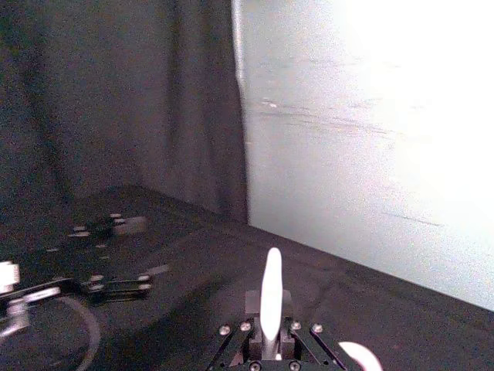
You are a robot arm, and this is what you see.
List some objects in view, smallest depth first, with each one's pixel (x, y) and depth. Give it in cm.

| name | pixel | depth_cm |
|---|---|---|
| white curved object | [272, 284] | 12.9 |
| black curtain | [96, 96] | 67.9 |

